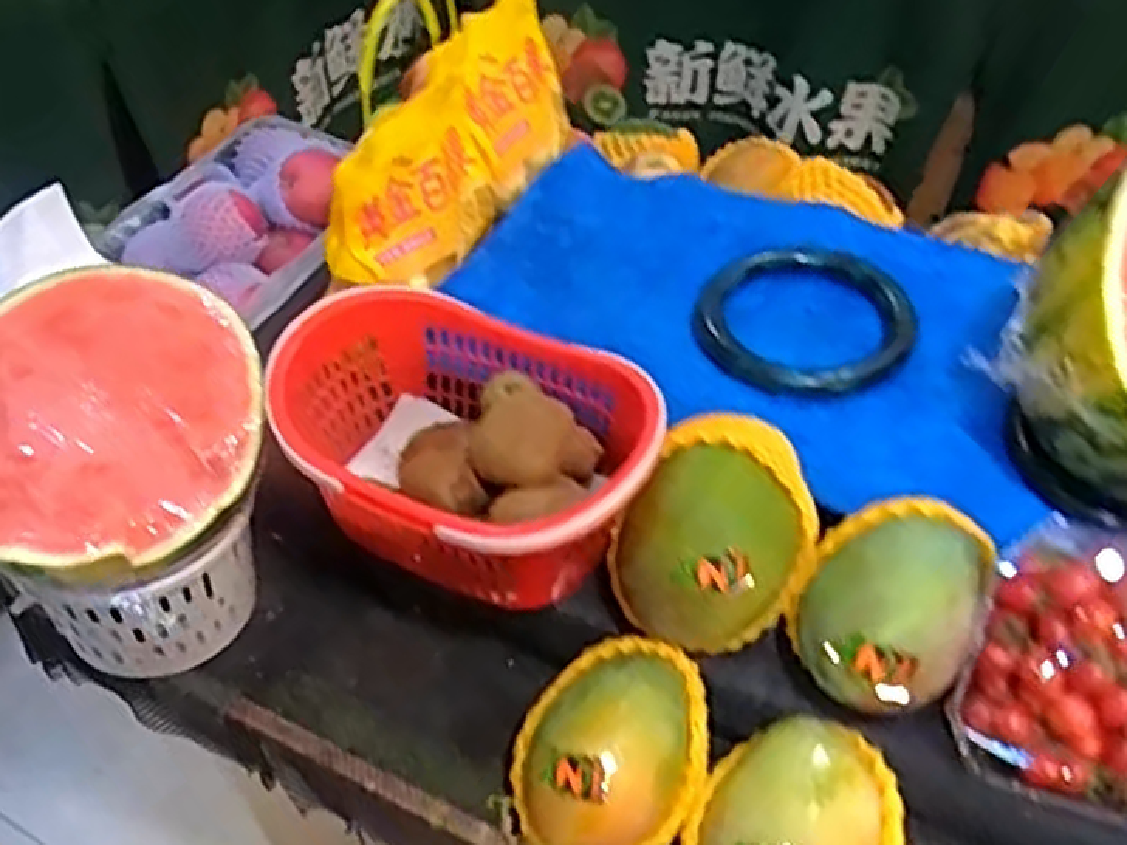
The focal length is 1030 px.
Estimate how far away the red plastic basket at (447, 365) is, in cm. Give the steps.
Endpoints: (268, 357), (643, 486)
Physical size ~ 27.8 cm
Size in pixels = sqrt((643 - 268)**2 + (486 - 357)**2) = 397 px
Distance from the camera = focal length * physical size / size in pixels = 1030 * 27.8 / 397 = 72.1 cm
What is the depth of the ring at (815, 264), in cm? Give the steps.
Endpoints: (691, 315), (918, 332)
Physical size ~ 16.6 cm
Size in pixels = sqrt((918 - 691)**2 + (332 - 315)**2) = 228 px
Distance from the camera = focal length * physical size / size in pixels = 1030 * 16.6 / 228 = 75.0 cm
